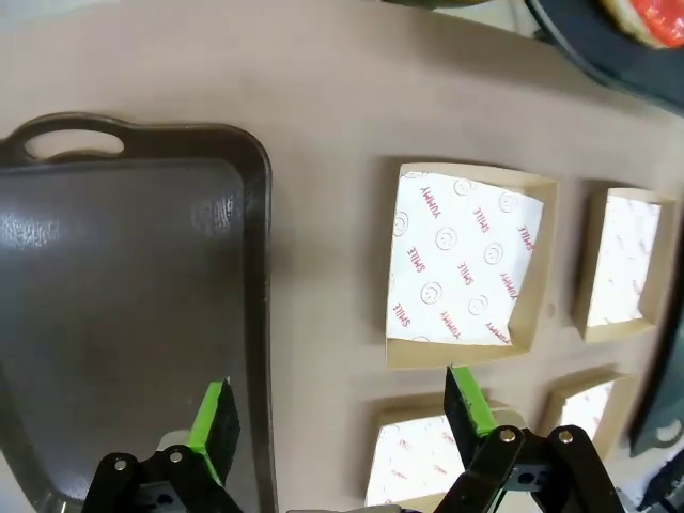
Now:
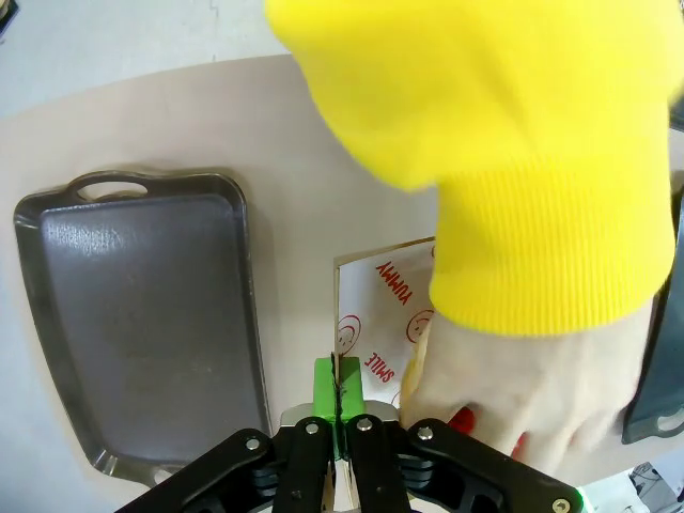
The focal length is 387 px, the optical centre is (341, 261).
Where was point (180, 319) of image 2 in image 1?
[153, 331]
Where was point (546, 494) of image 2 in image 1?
on the gripper
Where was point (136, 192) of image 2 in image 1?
[107, 151]
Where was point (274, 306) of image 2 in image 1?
[286, 317]
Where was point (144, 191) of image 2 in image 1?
[119, 149]
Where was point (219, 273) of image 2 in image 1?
[215, 269]
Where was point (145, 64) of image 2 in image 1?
out of view
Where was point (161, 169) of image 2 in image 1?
[146, 120]
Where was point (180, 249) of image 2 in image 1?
[161, 234]
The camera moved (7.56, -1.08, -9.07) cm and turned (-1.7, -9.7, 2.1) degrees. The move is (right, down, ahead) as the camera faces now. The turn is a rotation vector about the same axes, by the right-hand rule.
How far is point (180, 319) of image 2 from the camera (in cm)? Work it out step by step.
Same point in image 1: (153, 331)
Lens distortion: too large to triangulate
Depth by eye: about 37.6 cm
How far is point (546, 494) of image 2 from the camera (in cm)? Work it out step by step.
Same point in image 1: it moves with the camera, so can't triangulate
Depth by eye: about 7.1 cm
